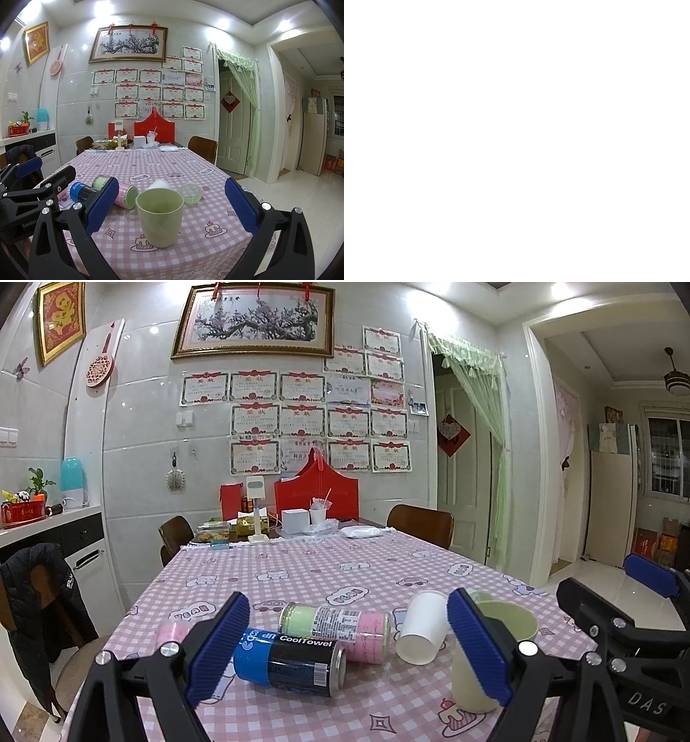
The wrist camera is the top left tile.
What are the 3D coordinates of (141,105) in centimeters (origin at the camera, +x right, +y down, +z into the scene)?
(-33.5, -39.2, 144.0)

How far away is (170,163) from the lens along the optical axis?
71.4 cm

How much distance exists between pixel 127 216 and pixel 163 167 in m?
0.38

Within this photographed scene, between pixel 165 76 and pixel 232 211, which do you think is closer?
pixel 232 211

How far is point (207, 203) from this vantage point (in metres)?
0.35

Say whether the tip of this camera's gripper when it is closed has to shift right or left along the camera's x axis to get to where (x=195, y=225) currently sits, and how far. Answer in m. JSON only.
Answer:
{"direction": "right", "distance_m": 0.056}

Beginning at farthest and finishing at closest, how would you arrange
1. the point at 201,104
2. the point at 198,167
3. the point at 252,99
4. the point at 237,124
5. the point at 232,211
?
the point at 237,124
the point at 252,99
the point at 201,104
the point at 198,167
the point at 232,211

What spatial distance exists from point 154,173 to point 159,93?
1.14 metres

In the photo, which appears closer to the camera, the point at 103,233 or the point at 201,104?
the point at 103,233

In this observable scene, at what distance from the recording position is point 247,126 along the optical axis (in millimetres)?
2053

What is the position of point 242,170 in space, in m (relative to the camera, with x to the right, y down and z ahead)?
(1.314, 0.534, 2.165)

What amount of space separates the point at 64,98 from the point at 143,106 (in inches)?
40.98

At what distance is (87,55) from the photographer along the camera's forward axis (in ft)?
3.79

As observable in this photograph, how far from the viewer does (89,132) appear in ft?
4.39

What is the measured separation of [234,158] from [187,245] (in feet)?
7.88

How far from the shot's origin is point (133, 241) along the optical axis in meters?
0.20

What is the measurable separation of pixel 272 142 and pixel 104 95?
8.097ft

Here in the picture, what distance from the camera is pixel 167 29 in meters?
1.31

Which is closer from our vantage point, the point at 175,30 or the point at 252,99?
the point at 175,30

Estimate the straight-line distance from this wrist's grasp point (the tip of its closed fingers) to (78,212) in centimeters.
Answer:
9.2

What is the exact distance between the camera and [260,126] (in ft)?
6.20

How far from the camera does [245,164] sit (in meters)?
2.12

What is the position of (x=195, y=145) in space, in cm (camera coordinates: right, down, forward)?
(21.8, 4.5, 120.7)

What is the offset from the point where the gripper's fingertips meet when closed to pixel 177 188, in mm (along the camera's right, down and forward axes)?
(18, 127, 316)

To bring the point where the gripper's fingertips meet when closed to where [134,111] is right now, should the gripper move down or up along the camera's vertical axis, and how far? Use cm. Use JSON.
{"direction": "up", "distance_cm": 36.7}

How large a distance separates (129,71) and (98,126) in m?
0.73

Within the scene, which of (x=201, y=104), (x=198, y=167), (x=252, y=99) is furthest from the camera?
(x=252, y=99)
